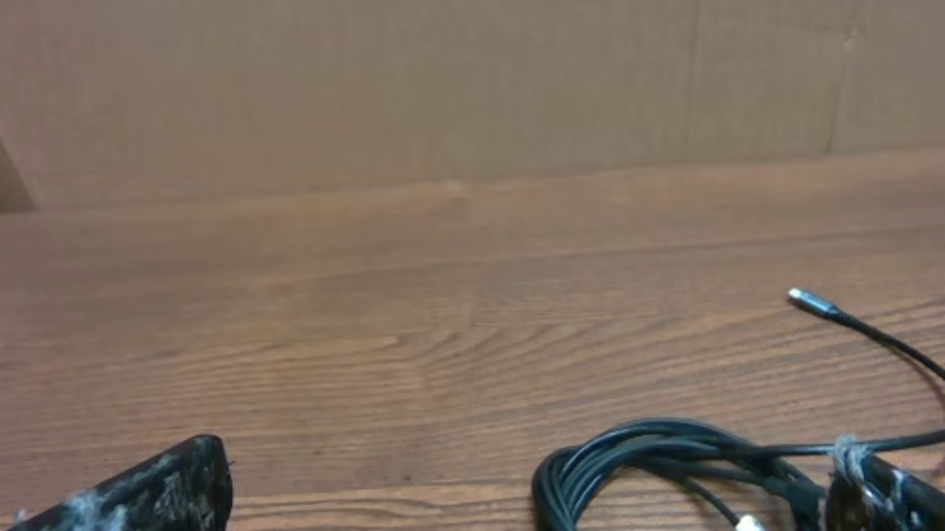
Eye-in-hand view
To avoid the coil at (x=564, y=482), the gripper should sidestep left.
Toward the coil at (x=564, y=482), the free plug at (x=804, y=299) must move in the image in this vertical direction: down.
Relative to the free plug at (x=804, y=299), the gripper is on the left.
